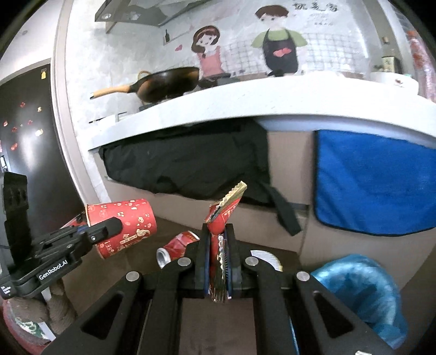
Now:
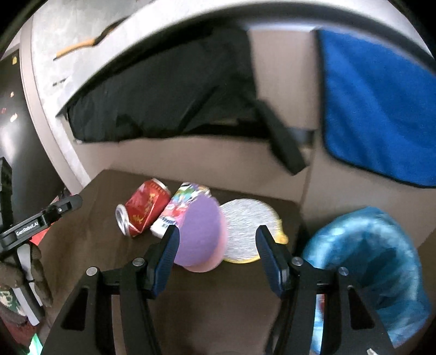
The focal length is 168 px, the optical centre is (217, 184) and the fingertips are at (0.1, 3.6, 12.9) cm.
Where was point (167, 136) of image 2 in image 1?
[201, 199]
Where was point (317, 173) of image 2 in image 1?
[311, 233]
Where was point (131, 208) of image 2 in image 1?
[169, 251]
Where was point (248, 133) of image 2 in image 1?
[261, 204]
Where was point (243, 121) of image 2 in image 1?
[258, 197]
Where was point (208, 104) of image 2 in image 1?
[234, 182]
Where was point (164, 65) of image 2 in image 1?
[204, 146]
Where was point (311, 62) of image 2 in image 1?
[309, 158]
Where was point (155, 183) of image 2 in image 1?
[191, 235]
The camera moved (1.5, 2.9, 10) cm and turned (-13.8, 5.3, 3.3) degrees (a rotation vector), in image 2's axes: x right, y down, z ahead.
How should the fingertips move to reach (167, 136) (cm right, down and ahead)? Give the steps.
In image 1: (201, 199)
Lens distortion: too large to triangulate
Estimated depth ≈ 29.0 cm
Right of the camera ≈ -9.0 cm
Down from the camera ≈ -8.7 cm
Offset = (right, down, depth) − fingertips = (-9.0, -8.7, 29.0) − (0.1, 3.6, 12.9) = (-9.1, -12.3, 16.1) cm
Would closing now pinch that exact spot? no
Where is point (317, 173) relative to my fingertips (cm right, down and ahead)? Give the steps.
In image 1: (311, 233)
Lens distortion: too large to triangulate
Estimated depth ≈ 20.9 cm
Right of the camera ≈ 14.4 cm
Down from the camera ≈ -1.6 cm
Offset = (right, down, depth) − fingertips = (14.4, -1.6, 20.9) − (0.1, 3.6, 12.9) = (14.3, -5.2, 8.0) cm
Would closing now pinch that exact spot? no
